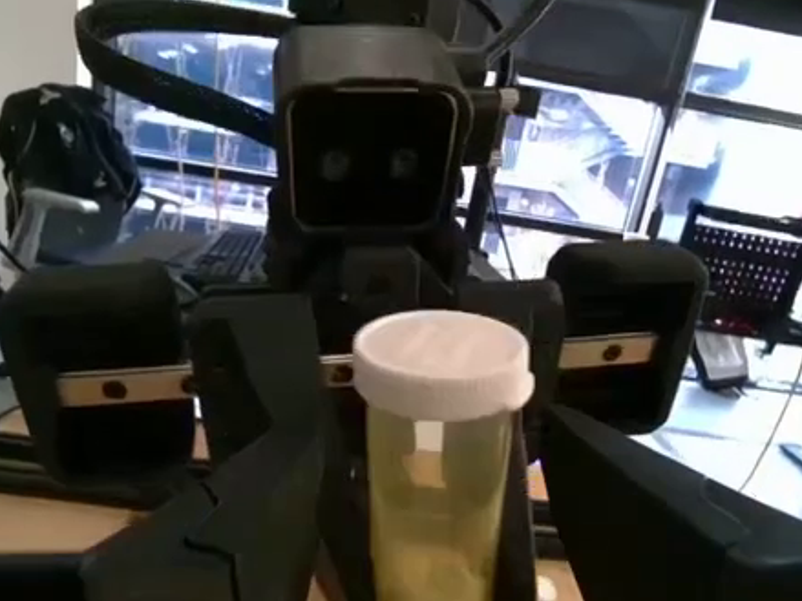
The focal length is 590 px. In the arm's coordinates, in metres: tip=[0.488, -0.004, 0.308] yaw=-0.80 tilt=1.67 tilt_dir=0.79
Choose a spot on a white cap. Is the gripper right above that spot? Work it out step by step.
White cap: at (441, 360)
Where the gripper would land: (443, 427)
Gap right in the image ≈ -0.005 m
Gap up in the image ≈ -0.014 m (measured in the arm's xy plane; from this camera angle, the point appears above the landing spot)
Image right, in the arm's axes = (cos(yaw), sin(yaw)) = (cos(-0.80), sin(-0.80)) = (0.697, -0.717)
Image up, in the arm's axes = (-sin(yaw), cos(yaw)) = (0.717, 0.697)
Move = gap right × image right + gap up × image up = -0.005 × (0.697, -0.717) + (-0.014) × (0.717, 0.697) = (-0.014, -0.006) m
New position = tip + move = (0.488, -0.004) + (-0.014, -0.006) = (0.474, -0.010) m
Distance to move = √((-0.014)² + (-0.006)²) = 0.015 m
Lined up (within 0.02 m)? 0.015 < 0.02, so yes
